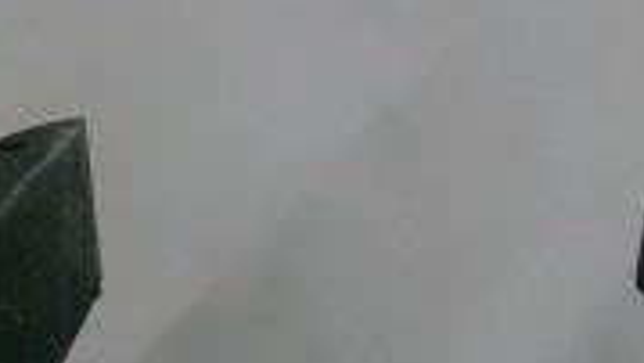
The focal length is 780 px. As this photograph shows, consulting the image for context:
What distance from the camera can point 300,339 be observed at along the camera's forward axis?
14.8 cm

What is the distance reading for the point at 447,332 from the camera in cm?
15.0

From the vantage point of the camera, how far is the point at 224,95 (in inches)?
6.56

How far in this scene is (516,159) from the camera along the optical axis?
165 millimetres

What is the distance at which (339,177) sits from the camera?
16.1 cm

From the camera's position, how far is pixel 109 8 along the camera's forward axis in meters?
0.173

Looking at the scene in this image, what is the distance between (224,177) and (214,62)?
27mm

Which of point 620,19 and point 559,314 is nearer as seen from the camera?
point 559,314

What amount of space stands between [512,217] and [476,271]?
14 millimetres

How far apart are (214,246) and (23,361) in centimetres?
6.9

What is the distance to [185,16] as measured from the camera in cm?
17.3

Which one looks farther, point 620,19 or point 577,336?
point 620,19

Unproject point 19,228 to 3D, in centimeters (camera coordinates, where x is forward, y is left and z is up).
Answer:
(8.5, 3.3, -0.5)

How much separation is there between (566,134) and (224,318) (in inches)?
3.23

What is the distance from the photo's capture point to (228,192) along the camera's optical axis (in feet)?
0.519

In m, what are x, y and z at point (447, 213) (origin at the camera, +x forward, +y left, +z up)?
(0.159, -0.026, -0.007)

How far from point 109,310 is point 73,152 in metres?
0.055

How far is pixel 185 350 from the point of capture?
146mm

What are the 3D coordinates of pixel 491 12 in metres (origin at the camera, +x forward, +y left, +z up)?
(0.179, -0.039, 0.039)

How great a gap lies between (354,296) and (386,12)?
6.6 centimetres
